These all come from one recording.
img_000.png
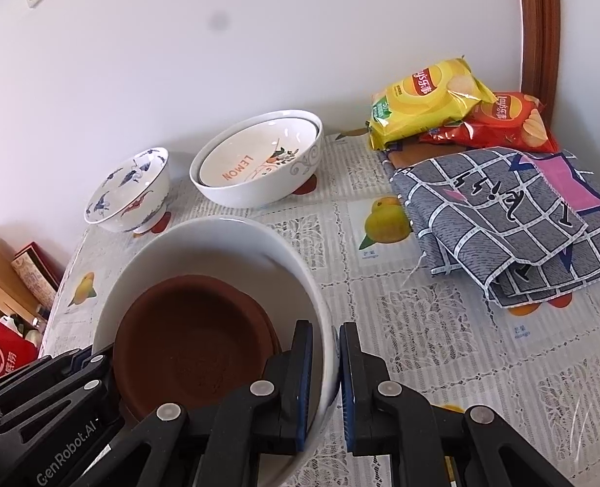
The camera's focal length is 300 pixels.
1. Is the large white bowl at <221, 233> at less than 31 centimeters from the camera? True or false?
True.
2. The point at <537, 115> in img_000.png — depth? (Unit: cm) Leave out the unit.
28.0
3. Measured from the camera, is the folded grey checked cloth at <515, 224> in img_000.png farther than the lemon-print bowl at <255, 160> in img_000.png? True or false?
False.
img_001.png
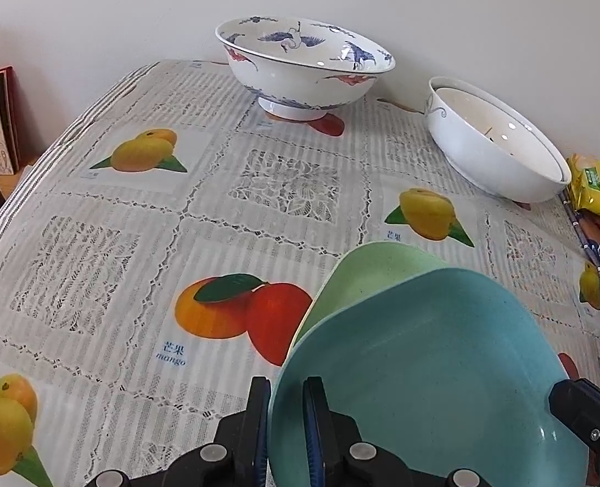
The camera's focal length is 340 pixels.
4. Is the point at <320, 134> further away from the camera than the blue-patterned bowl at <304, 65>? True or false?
True.
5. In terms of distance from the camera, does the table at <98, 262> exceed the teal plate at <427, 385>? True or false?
True.
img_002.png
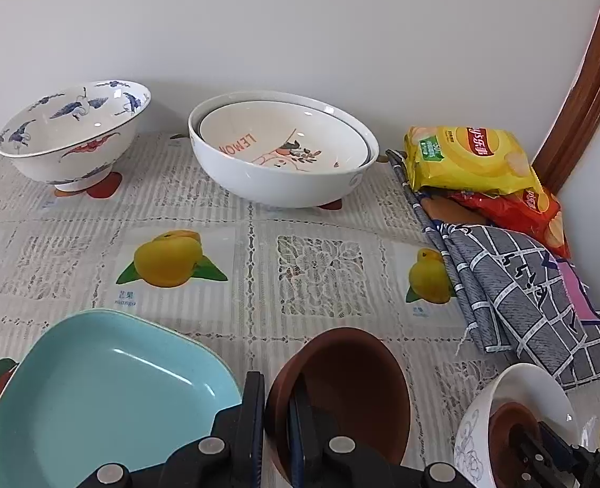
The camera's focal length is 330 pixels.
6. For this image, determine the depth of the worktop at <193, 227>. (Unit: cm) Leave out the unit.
28.5
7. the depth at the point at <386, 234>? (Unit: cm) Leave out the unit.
33.9
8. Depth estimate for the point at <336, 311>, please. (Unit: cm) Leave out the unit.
25.6
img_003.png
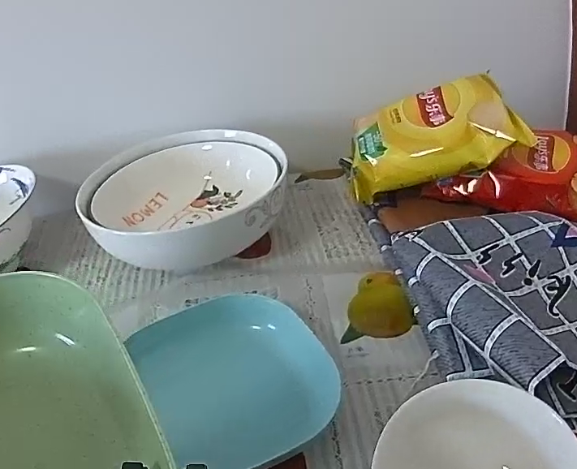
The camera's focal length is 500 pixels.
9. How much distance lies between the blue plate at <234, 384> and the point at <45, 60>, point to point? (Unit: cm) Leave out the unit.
39.4
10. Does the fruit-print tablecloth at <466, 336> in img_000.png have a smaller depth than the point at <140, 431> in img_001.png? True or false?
False.
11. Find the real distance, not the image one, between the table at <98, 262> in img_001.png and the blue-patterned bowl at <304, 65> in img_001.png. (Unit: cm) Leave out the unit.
20.9
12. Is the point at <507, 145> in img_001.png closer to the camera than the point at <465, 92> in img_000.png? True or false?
False.
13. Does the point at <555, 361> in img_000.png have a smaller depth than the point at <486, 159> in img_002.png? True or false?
True.
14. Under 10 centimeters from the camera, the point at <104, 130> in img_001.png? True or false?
False.
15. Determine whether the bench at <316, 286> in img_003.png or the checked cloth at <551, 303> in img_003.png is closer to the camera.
checked cloth
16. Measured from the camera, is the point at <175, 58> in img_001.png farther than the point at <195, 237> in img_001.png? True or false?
True.
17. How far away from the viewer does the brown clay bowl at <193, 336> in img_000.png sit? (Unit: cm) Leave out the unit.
13.0
